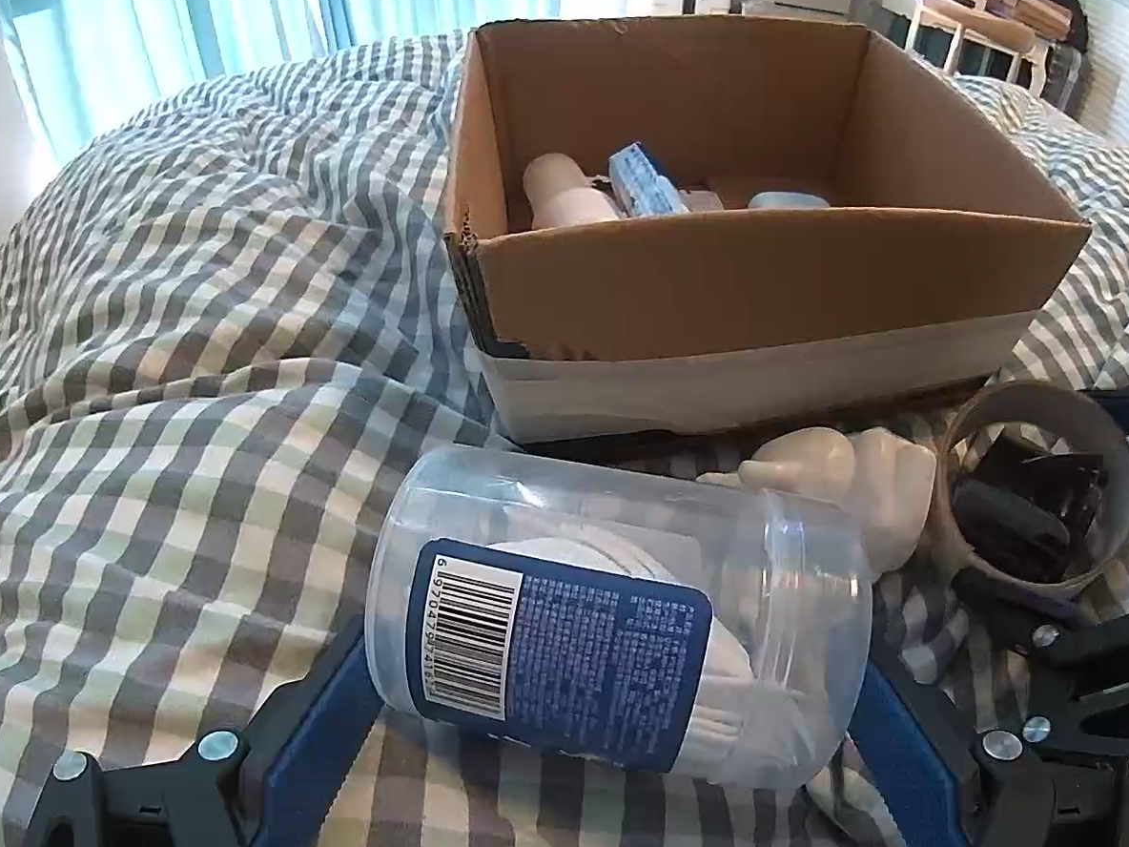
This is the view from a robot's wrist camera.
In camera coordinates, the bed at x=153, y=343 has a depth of 14.7cm.
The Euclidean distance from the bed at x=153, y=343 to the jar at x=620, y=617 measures 17.5cm.
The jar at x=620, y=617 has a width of 5.0cm.
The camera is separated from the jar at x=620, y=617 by 8.8cm.
